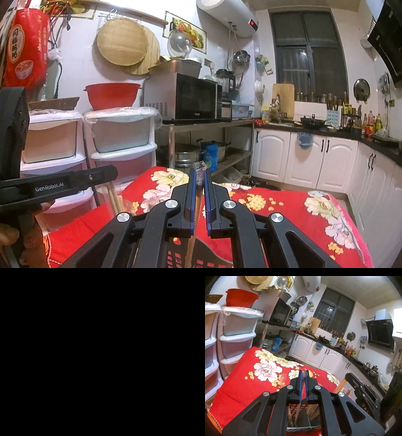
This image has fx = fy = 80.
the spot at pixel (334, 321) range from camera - 2.12 meters
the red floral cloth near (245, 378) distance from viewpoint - 0.26 meters
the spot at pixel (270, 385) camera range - 0.31 meters
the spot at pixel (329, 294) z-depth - 1.90 meters
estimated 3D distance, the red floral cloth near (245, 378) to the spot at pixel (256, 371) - 0.08 meters
